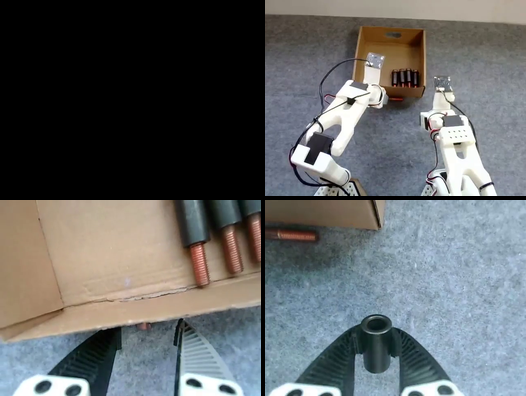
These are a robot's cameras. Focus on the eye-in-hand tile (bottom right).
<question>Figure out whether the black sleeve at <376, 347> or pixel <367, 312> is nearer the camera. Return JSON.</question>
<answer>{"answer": "black sleeve at <376, 347>"}</answer>
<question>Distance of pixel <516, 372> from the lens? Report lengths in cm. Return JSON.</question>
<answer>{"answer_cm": 16.3}</answer>
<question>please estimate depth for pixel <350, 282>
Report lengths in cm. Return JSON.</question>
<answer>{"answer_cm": 16.2}</answer>
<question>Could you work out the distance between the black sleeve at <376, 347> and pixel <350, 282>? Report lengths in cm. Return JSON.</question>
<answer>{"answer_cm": 7.1}</answer>
